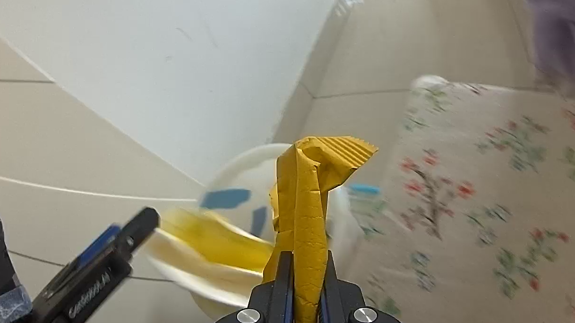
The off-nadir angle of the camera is 47 degrees.
